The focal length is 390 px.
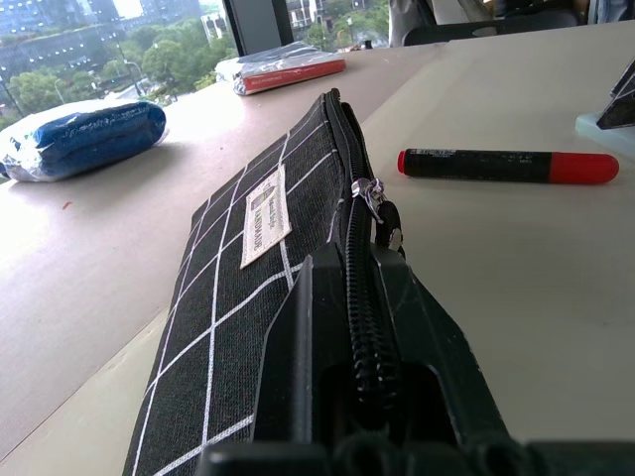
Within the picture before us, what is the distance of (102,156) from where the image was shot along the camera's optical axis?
440mm

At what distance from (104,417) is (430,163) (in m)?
0.232

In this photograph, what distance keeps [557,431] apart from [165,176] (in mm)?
373

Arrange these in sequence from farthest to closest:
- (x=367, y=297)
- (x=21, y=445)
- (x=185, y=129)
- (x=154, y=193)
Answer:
1. (x=185, y=129)
2. (x=154, y=193)
3. (x=21, y=445)
4. (x=367, y=297)

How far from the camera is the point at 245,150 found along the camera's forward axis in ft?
1.329

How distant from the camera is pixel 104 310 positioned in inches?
9.13

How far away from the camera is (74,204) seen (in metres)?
0.380

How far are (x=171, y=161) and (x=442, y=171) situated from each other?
11.53 inches

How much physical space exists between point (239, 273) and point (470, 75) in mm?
413

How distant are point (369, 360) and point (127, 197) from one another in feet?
1.189

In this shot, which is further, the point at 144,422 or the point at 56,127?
the point at 56,127

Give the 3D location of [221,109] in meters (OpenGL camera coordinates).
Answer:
(-0.132, 0.190, -0.554)

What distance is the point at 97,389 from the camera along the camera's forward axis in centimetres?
18.4

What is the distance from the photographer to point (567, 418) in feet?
0.420

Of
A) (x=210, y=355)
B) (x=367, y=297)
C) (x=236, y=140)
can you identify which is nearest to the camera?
(x=367, y=297)

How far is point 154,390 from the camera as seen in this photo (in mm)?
153

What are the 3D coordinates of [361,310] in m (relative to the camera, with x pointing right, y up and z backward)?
(0.008, -0.012, -0.069)

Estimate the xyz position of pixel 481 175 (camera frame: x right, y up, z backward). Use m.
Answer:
(0.106, 0.044, -0.249)

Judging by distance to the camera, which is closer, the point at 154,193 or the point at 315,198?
the point at 315,198

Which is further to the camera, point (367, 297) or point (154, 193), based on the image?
point (154, 193)

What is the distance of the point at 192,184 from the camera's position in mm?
360

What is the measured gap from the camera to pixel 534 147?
27.9cm

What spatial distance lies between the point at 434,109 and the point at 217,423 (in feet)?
1.163
